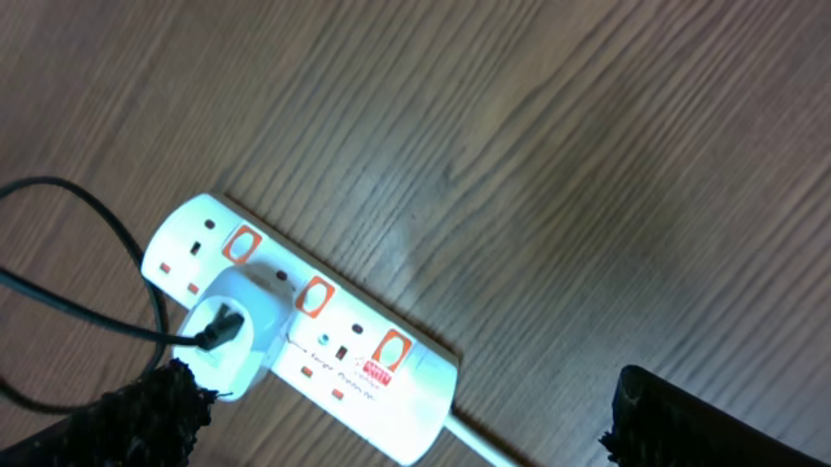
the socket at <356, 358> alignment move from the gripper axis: 0.03 metres to the left, then 0.09 metres down.
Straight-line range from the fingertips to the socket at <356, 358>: 0.15 metres.
